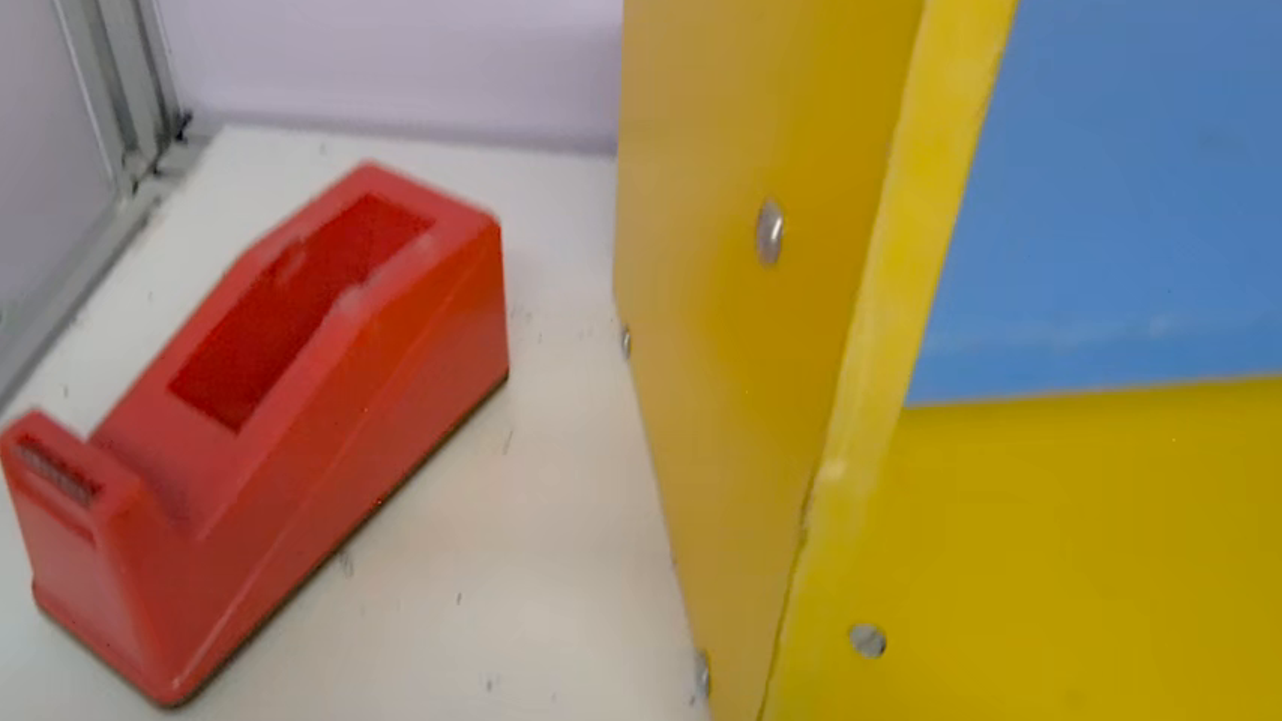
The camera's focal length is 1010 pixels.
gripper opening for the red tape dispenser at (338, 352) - 3.0 inches
